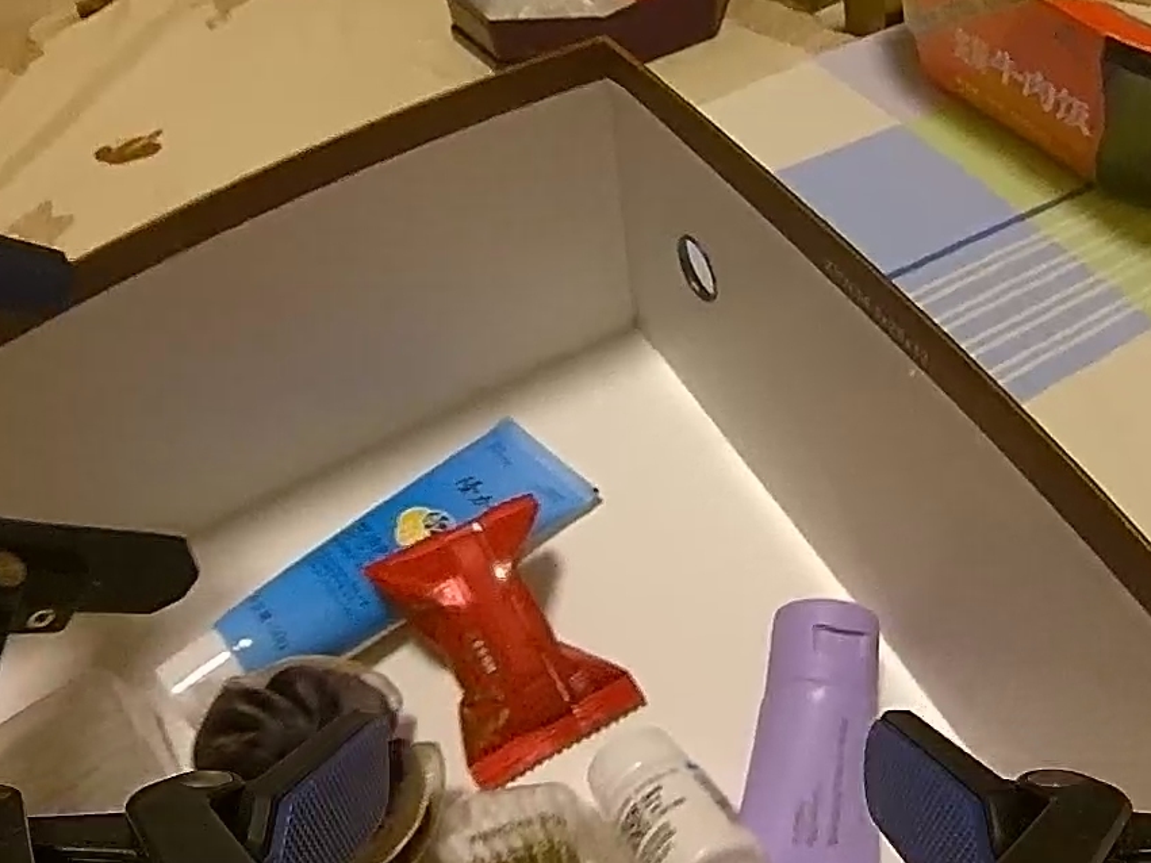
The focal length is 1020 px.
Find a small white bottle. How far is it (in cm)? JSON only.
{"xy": [675, 828], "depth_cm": 21.5}
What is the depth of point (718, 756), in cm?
25.9
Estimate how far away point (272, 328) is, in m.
0.28
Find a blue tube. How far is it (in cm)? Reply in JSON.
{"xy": [332, 586], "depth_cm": 27.8}
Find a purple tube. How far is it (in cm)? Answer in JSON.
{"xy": [804, 808], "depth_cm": 22.9}
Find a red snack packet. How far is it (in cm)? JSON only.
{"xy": [506, 632], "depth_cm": 25.8}
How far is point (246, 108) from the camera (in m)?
1.03
